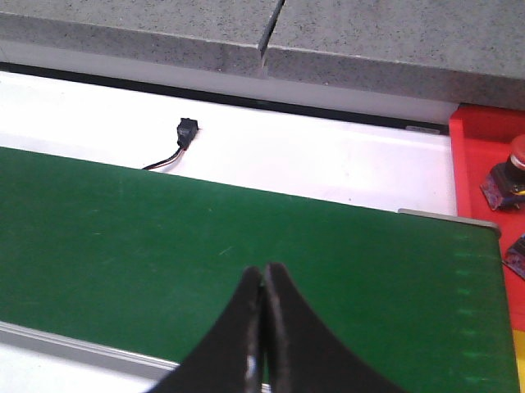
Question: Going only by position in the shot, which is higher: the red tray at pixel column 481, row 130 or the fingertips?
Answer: the red tray at pixel column 481, row 130

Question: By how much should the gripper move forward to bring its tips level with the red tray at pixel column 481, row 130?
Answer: 13.8 inches

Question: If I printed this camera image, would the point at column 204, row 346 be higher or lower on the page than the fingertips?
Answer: lower

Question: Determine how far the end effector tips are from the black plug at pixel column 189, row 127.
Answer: 14.9 inches

